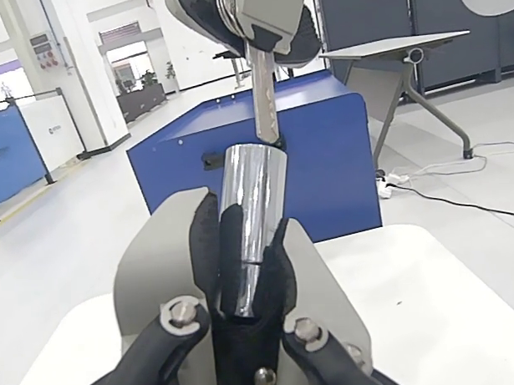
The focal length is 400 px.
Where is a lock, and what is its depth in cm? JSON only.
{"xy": [254, 184], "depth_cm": 11.6}
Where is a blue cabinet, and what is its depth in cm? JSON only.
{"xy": [323, 174], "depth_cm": 66.3}
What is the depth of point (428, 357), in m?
0.383
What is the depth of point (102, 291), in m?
2.094
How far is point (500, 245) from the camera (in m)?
1.573
